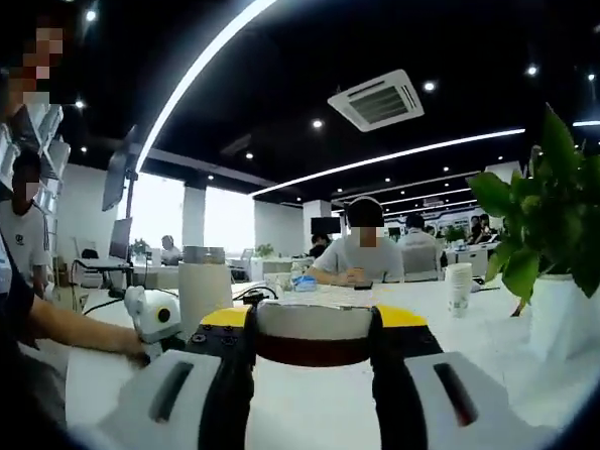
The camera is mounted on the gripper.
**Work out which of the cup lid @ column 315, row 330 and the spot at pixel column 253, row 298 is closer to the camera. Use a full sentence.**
The nearer to the camera, of the cup lid @ column 315, row 330 and the spot at pixel column 253, row 298, is the cup lid @ column 315, row 330.

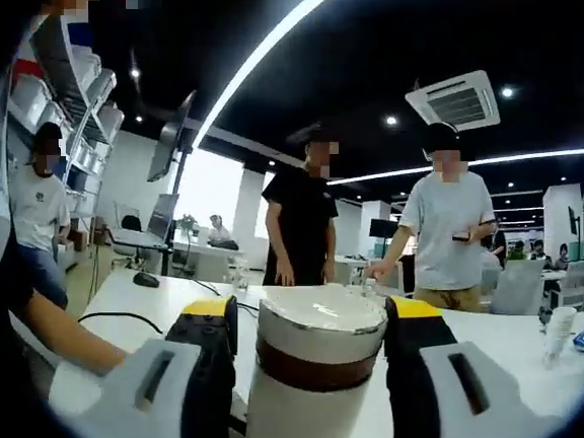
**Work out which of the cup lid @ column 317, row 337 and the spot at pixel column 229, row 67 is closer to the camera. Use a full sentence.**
The nearer to the camera, of the cup lid @ column 317, row 337 and the spot at pixel column 229, row 67, is the cup lid @ column 317, row 337.

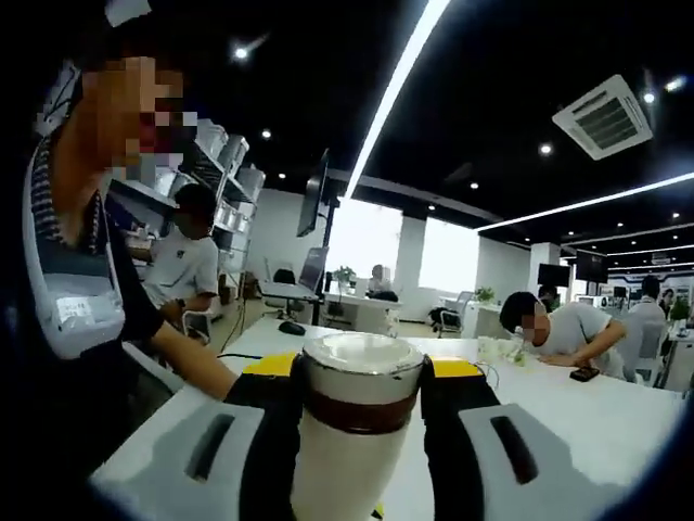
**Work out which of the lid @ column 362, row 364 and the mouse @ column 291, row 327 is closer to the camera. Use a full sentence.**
The nearer to the camera, of the lid @ column 362, row 364 and the mouse @ column 291, row 327, is the lid.

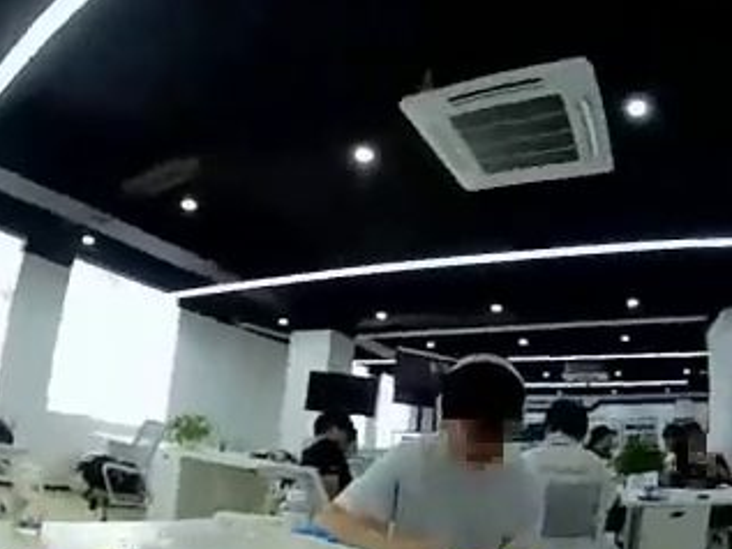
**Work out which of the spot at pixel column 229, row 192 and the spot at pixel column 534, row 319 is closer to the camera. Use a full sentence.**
The nearer to the camera, of the spot at pixel column 229, row 192 and the spot at pixel column 534, row 319, is the spot at pixel column 229, row 192.

